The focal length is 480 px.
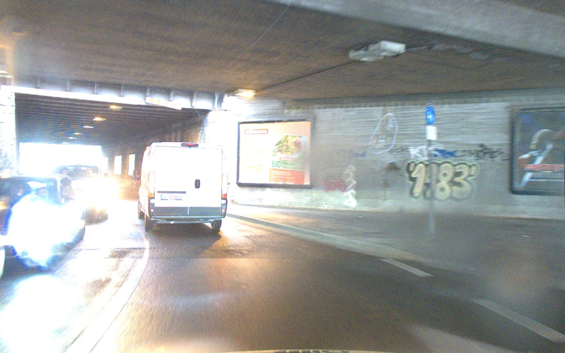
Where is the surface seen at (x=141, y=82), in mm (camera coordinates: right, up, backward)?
(-5034, 3014, -16433)

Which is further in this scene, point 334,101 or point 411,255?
point 334,101

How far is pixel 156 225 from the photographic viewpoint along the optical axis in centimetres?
1200

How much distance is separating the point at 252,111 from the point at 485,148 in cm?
982

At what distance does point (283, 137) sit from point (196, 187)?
922cm

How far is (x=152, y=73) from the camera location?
14786 millimetres

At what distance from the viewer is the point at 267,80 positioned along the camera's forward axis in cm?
1561

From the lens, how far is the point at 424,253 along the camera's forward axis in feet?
30.7

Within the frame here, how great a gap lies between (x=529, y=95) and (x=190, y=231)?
12147mm

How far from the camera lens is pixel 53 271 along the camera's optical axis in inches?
302

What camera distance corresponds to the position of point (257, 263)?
846 centimetres

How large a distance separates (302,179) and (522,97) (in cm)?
875

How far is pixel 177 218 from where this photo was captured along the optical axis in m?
11.6

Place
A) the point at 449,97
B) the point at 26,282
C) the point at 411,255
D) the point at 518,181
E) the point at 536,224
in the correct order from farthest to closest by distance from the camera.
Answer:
the point at 449,97 → the point at 518,181 → the point at 536,224 → the point at 411,255 → the point at 26,282

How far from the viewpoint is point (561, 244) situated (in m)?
9.81

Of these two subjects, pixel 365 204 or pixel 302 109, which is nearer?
pixel 365 204

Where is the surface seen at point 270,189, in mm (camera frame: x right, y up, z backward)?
(-739, -683, -20869)

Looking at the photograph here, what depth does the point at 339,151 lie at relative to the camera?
19.3 metres

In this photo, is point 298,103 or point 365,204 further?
point 298,103

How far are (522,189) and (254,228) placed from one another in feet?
30.4

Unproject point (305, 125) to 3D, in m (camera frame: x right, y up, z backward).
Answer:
(0.77, 1.92, -19.93)

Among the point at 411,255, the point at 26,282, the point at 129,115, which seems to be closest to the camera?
the point at 26,282

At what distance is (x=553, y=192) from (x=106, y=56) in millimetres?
14344
